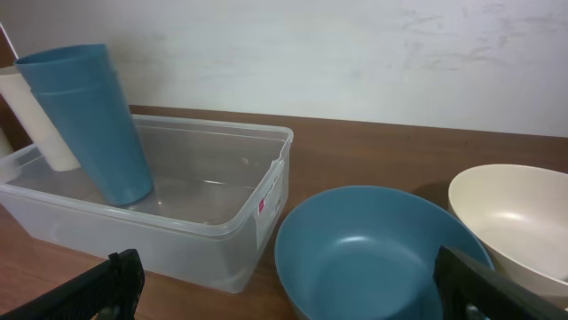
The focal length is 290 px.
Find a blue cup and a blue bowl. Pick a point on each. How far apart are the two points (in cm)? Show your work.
Blue cup: pixel (85, 110), depth ~ 32.1 cm
Blue bowl: pixel (361, 236), depth ~ 31.2 cm
Difference across the image ~ 33.7 cm
Depth difference = 32.1 - 31.2 = 0.9 cm
Total distance = sqrt(difference across the image**2 + depth difference**2) = sqrt(33.7**2 + 0.9**2) = 33.7 cm
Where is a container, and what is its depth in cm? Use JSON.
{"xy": [198, 228], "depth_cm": 22.5}
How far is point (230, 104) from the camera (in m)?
0.690
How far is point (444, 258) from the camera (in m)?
0.090
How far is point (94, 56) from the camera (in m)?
0.304
